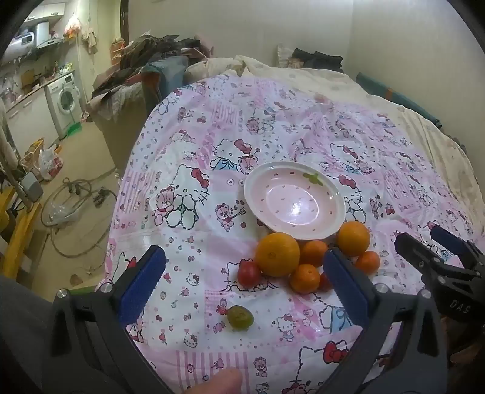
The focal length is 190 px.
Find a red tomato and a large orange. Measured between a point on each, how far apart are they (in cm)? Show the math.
Red tomato: at (248, 272), depth ≈ 22.8 cm
Large orange: at (276, 257), depth ≈ 22.8 cm
Gap in the image plane ≈ 4.2 cm
Depth gap = 22.8 - 22.8 = 0.0 cm
Distance = √(gap in the image plane² + depth gap²) = √(4.2² + 0.0²) = 4.2 cm
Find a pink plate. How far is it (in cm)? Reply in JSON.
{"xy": [290, 196], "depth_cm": 36.7}
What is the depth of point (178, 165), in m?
0.355
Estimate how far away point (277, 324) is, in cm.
19.0
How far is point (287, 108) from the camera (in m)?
0.657
